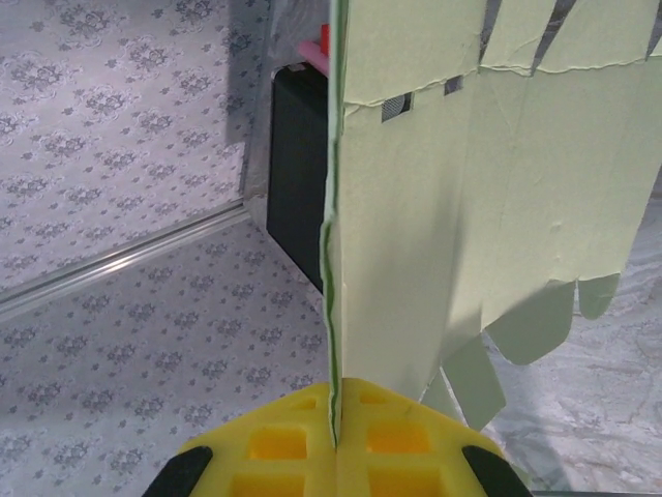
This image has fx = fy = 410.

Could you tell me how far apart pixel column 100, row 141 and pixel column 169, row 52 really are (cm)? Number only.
17.1
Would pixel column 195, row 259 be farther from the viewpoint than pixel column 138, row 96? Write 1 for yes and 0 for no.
1
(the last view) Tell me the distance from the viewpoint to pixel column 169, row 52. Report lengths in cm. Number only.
54.2
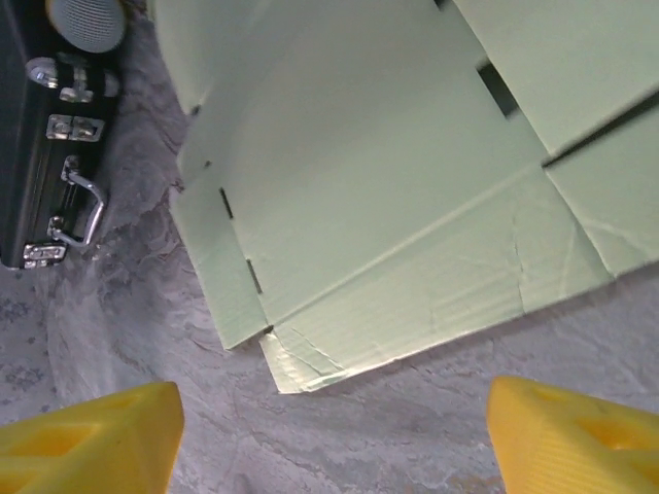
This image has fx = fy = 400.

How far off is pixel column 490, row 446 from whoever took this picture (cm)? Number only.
15.3
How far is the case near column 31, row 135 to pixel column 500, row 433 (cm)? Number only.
40.5
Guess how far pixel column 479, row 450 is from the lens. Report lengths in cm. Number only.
15.6
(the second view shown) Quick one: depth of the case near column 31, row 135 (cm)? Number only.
33.6
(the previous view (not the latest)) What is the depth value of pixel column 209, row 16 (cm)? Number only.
53.5
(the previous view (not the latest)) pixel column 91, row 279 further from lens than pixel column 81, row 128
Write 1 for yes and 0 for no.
1
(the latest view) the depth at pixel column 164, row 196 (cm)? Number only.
31.5
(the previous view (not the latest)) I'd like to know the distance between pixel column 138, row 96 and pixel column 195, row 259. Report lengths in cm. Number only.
40.2
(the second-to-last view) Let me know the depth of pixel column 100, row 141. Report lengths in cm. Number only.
59.2
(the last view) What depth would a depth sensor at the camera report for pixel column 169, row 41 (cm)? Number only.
28.5
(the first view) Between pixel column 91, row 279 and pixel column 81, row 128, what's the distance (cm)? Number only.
36.0
